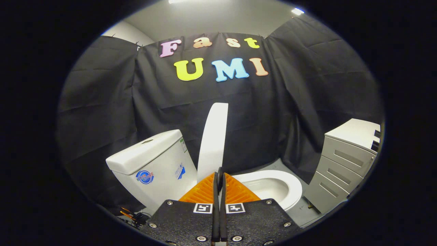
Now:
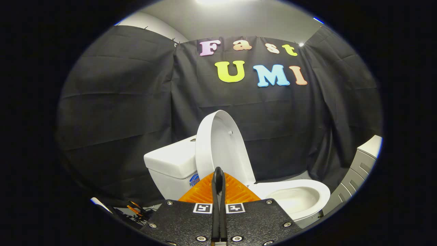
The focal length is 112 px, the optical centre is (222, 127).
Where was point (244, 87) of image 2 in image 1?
[203, 83]
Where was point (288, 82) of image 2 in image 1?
[247, 74]
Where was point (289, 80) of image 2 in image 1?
[248, 72]
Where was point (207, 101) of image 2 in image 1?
[167, 102]
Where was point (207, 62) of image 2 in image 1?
[167, 63]
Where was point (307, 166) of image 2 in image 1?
[279, 154]
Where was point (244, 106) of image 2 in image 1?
[203, 102]
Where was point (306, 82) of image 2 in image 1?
[266, 73]
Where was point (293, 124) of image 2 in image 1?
[255, 115]
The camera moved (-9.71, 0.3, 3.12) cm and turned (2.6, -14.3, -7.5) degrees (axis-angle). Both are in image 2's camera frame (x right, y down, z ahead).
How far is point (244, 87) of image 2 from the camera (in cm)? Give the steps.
In image 1: (203, 83)
Lens distortion: too large to triangulate
Depth by eye ≈ 106.1 cm
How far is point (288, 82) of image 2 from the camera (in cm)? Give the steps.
In image 1: (247, 74)
Lens distortion: too large to triangulate
Depth by eye ≈ 101.7 cm
